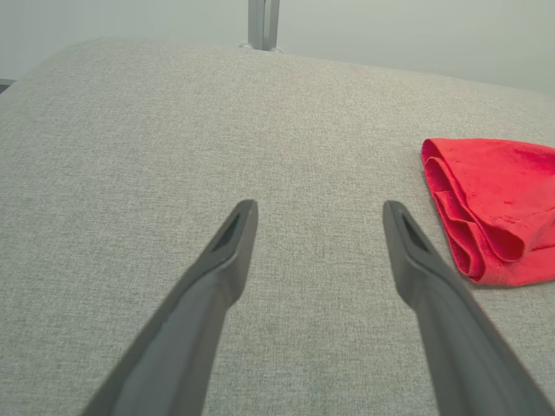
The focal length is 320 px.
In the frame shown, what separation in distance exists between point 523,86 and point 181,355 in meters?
0.947

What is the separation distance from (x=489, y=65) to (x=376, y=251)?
2.381ft

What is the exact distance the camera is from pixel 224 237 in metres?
0.091

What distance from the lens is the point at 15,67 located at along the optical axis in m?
0.758

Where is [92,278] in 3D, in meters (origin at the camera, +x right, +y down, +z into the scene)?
(-0.107, 0.041, 0.194)

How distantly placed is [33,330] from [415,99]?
38.4cm

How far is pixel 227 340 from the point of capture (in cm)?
17.9

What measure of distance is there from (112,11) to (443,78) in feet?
2.184

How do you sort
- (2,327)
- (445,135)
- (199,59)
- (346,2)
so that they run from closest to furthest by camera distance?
(2,327)
(445,135)
(199,59)
(346,2)

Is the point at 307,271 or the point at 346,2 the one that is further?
the point at 346,2

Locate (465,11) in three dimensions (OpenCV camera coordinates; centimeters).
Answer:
(39.4, -41.3, 59.4)

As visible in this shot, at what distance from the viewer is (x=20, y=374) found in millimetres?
168

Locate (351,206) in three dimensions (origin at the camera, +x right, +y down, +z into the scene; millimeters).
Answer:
(55, -1, 229)

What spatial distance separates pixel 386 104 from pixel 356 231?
0.591 feet

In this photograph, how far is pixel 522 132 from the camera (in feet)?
1.048

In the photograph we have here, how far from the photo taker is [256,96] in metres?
0.318

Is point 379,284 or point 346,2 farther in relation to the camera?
point 346,2

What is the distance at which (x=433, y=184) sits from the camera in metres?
0.238

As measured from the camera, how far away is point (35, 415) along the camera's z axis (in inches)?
6.31

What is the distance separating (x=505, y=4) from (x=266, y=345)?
79.5 centimetres

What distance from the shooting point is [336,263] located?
204 mm

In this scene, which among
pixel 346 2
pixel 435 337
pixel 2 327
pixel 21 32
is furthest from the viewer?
pixel 21 32

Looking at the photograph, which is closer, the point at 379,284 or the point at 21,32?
the point at 379,284
